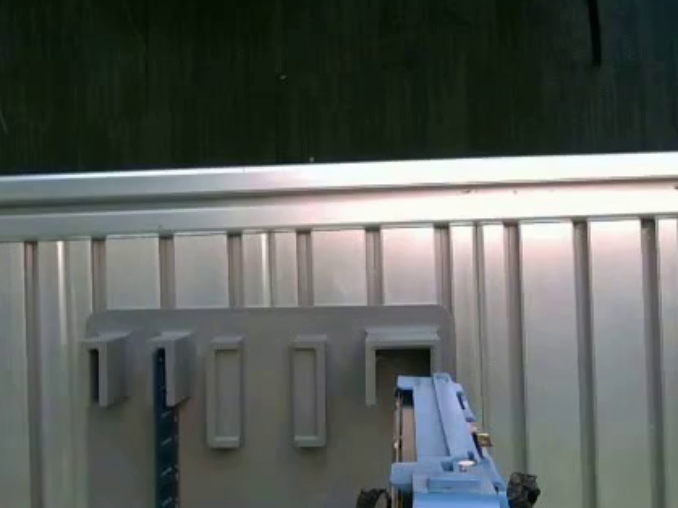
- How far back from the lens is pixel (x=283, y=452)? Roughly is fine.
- 36 cm or so.
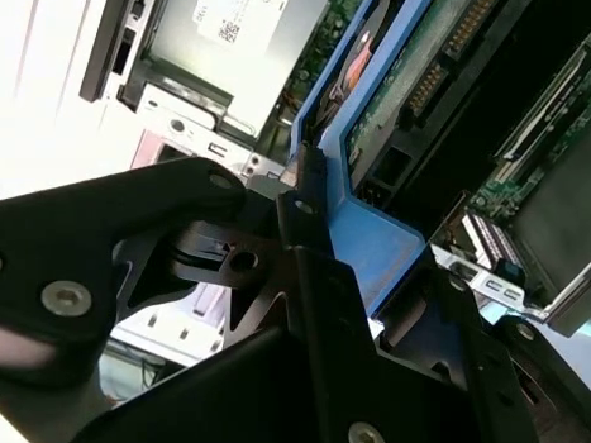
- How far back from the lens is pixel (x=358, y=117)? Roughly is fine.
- 15 cm or so.
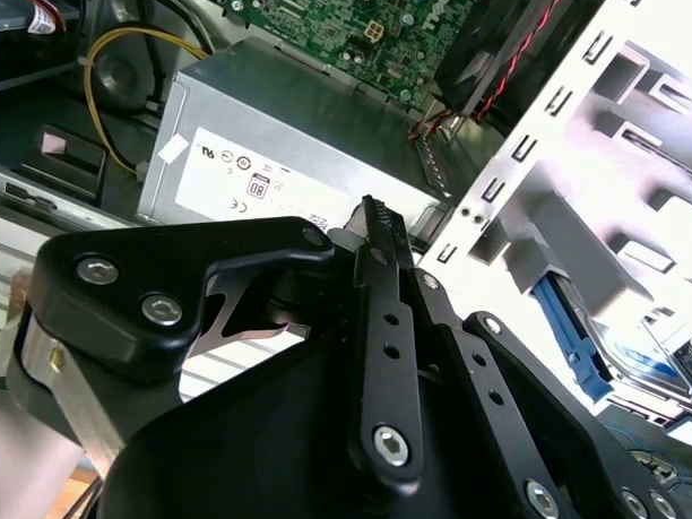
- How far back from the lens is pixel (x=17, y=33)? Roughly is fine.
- 25 cm or so.
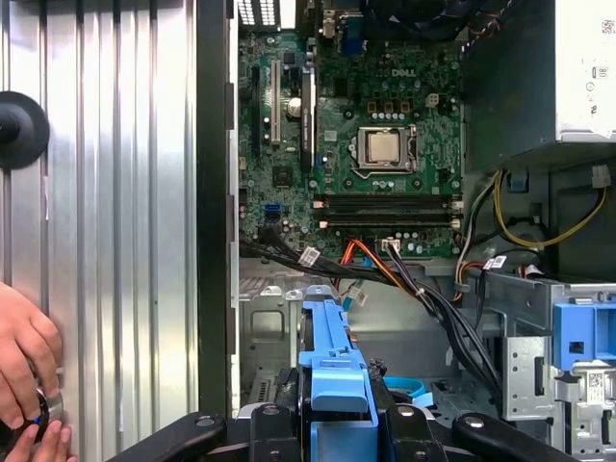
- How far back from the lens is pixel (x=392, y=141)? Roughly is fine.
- 41 cm or so.
